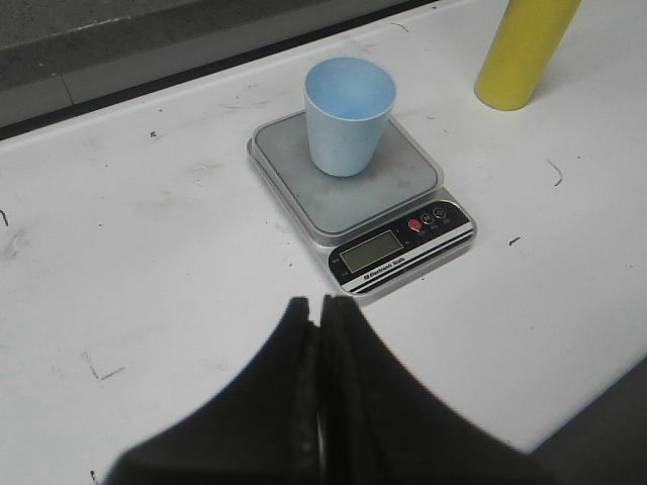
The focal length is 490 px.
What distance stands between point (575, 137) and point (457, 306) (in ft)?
0.88

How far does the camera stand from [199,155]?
500mm

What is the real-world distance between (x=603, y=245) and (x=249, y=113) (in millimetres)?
378

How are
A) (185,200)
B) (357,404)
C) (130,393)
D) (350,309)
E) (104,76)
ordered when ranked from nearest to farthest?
(357,404), (350,309), (130,393), (185,200), (104,76)

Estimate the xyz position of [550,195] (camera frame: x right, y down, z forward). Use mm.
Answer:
(229, -25, 505)

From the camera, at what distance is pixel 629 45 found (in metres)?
0.67

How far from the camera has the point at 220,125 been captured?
20.71 inches

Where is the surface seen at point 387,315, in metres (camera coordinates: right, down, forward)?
(0.053, 0.080, 0.413)

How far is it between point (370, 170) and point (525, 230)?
161 millimetres

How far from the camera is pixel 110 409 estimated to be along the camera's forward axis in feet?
1.17

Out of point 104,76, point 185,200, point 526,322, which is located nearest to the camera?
point 526,322

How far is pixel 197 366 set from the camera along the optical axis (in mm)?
378

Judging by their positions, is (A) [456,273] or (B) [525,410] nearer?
(B) [525,410]

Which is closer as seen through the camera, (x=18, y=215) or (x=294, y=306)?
(x=294, y=306)

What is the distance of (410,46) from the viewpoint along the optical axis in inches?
24.87

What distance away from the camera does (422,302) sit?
0.42 metres

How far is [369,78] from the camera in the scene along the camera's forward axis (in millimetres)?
418

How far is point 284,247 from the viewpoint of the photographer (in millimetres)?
445

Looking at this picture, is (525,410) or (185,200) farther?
(185,200)

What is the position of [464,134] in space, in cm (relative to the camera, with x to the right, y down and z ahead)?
(15.4, -9.4, 54.6)

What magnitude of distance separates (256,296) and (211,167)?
15.0 centimetres

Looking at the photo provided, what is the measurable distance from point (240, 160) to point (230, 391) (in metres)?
0.44

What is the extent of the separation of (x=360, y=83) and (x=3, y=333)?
346 millimetres
